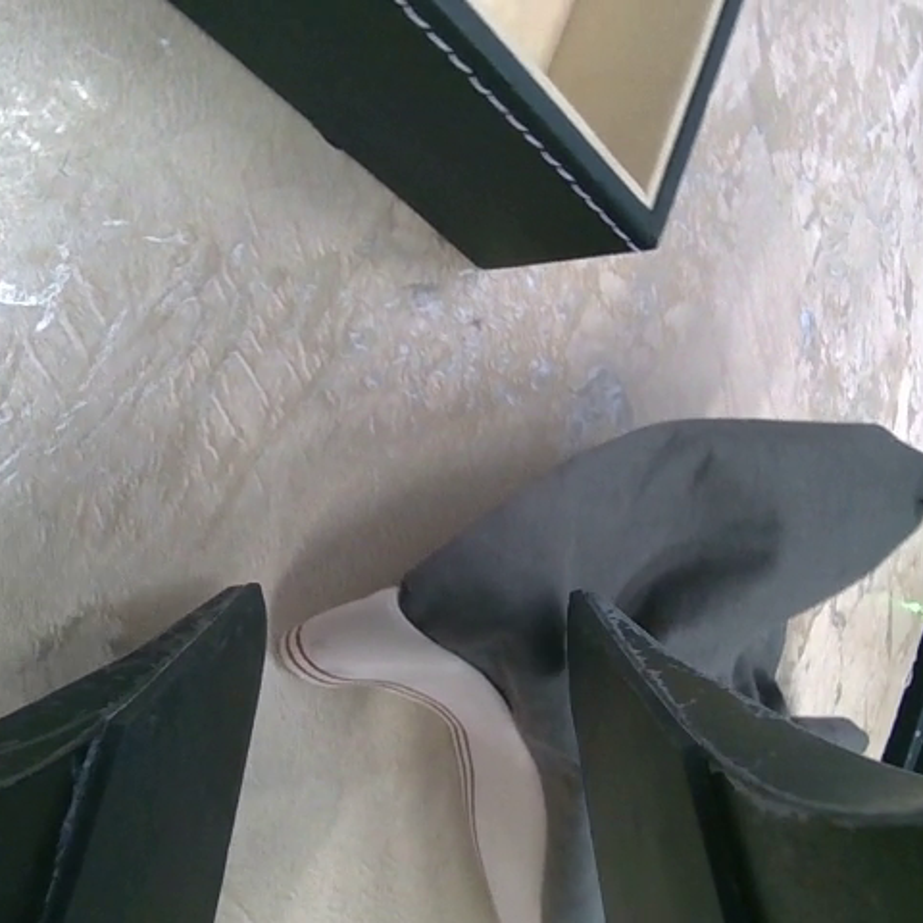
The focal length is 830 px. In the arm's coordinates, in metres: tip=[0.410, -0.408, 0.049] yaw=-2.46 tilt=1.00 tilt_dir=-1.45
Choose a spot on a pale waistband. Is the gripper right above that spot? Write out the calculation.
Pale waistband: at (350, 650)
Spot straight below the gripper: (395, 597)
Offset right in the image ≈ 0.001 m
Offset up in the image ≈ -0.013 m
Image right, in the arm's axes = (cos(yaw), sin(yaw)) = (cos(-2.46), sin(-2.46)) = (-0.777, -0.630)
Image up, in the arm's axes = (-sin(yaw), cos(yaw)) = (0.630, -0.777)
Move = offset right × image right + offset up × image up = 0.001 × (-0.777, -0.630) + (-0.013) × (0.630, -0.777) = (-0.009, 0.009) m
Target = tip + move = (0.410, -0.408) + (-0.009, 0.009) = (0.401, -0.399) m
Distance to move = √((-0.009)² + 0.009²) = 0.013 m
Lined up (within 0.02 m)? 0.013 < 0.02, so yes
